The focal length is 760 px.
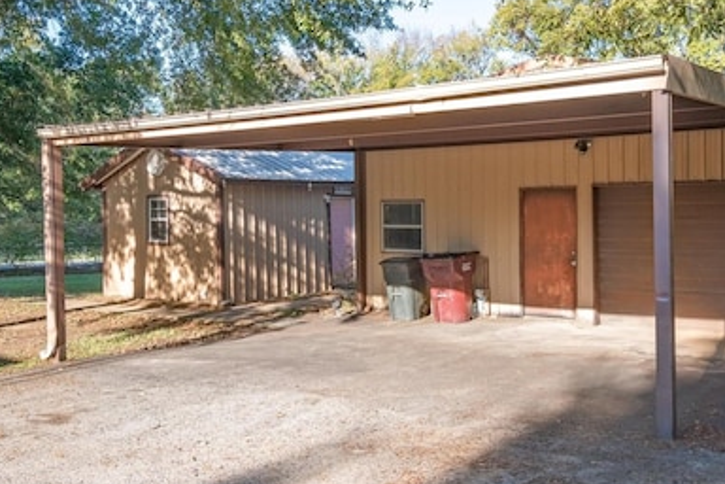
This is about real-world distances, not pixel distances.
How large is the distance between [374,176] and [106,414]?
703cm

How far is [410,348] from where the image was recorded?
902 cm

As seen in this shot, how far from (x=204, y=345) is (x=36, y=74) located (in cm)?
627

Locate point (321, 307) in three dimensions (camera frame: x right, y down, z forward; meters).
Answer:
(-0.70, 1.14, 13.41)

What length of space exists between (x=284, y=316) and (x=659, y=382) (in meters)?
7.89

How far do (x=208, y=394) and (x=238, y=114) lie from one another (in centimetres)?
282

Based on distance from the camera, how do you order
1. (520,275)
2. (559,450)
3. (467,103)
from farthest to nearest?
(520,275) > (467,103) > (559,450)

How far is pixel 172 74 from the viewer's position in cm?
1394

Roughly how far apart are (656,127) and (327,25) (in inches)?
351

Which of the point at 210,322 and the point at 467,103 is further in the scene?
the point at 210,322

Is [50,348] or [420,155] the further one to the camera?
[420,155]

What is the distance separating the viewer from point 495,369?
7733 millimetres

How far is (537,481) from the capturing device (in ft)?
14.8

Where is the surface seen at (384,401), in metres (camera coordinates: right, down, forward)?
(0.19, 1.37, 6.57)

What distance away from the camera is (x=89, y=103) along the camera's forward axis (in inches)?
529

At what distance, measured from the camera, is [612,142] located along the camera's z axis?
10004mm

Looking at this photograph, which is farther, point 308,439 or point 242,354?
point 242,354

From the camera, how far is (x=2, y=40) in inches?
507

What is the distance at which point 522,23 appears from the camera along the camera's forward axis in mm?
21239

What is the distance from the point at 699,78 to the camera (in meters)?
5.50

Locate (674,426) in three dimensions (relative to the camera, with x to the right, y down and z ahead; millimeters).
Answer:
(2190, 1287, 5249)

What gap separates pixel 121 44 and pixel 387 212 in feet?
17.7

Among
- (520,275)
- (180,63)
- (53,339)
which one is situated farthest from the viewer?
(180,63)
